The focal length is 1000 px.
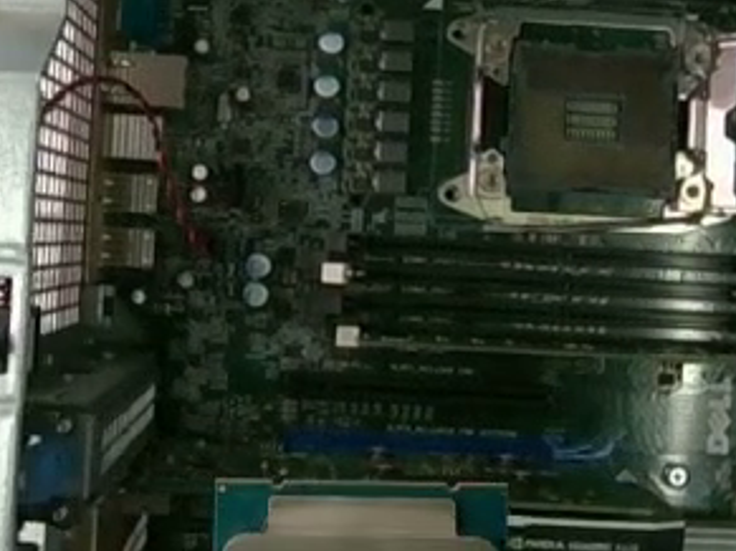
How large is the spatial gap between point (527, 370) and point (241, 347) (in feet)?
0.323

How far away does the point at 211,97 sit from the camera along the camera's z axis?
1.116 ft

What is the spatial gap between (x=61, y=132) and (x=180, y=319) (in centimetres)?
9.3

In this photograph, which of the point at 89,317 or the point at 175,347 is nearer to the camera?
the point at 89,317

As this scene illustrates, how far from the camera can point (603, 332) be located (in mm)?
350

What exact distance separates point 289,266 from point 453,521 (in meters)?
0.200

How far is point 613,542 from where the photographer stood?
281 millimetres

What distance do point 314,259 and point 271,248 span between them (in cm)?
1.5

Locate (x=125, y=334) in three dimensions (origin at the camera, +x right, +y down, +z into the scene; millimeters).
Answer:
(-80, 19, 328)

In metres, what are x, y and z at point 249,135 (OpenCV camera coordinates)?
(-0.041, -0.049, 0.342)

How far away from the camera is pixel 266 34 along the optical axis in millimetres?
341

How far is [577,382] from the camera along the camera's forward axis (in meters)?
0.351

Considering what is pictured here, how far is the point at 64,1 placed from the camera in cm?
20.6

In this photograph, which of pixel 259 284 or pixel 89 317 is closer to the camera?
pixel 89 317

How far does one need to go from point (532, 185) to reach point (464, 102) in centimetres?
3.7

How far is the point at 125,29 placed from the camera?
1.064 ft

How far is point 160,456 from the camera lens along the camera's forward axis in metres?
0.303

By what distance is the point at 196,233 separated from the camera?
1.109 ft

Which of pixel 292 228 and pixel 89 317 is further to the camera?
pixel 292 228

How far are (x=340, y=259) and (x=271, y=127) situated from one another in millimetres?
53

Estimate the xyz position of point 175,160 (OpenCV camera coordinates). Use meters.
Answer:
(-0.066, -0.040, 0.338)
